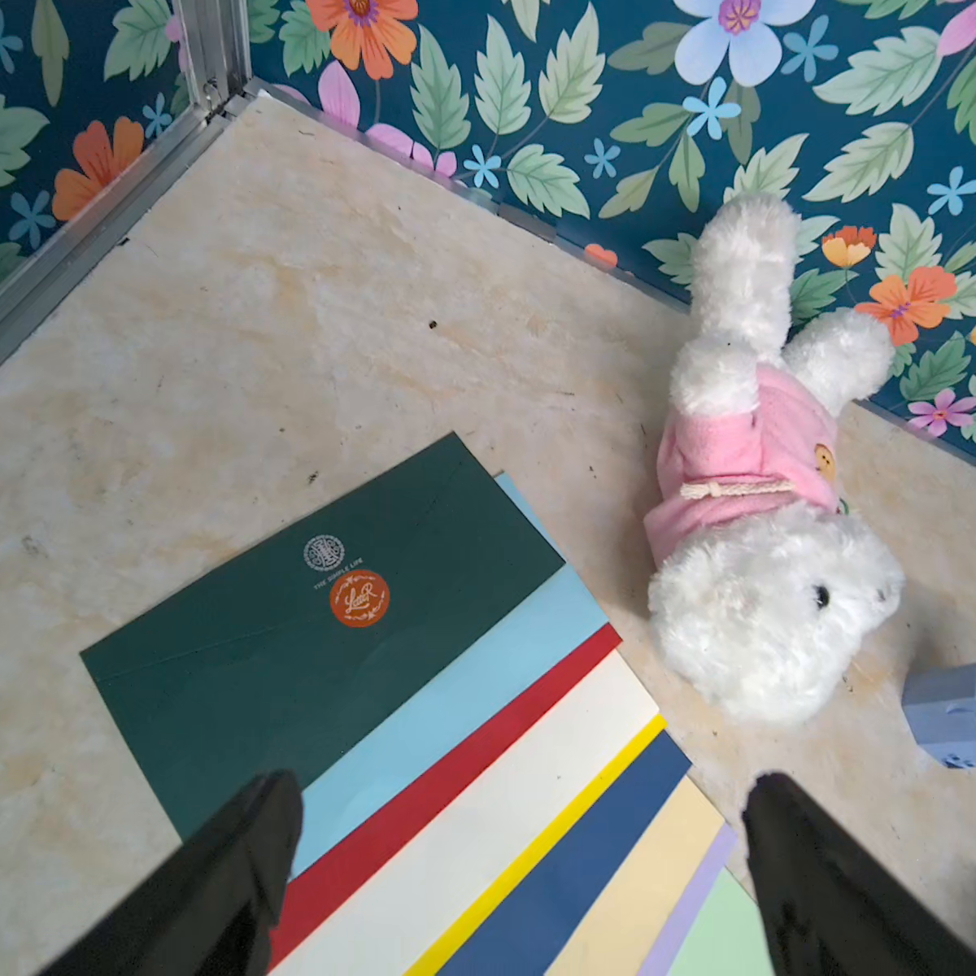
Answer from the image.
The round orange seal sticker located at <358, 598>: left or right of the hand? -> left
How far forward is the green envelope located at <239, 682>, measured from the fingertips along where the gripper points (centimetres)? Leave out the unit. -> 13.5
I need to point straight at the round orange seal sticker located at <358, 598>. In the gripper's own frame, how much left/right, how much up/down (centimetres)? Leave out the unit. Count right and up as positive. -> -9.5, -9.7
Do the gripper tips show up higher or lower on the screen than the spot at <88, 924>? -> Higher.
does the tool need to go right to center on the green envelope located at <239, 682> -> No.
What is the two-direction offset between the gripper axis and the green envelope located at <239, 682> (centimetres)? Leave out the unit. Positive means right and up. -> -14.1, -11.0
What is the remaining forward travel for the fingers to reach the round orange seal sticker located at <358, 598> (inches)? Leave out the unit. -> 7.1
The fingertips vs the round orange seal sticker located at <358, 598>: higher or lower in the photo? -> Lower.
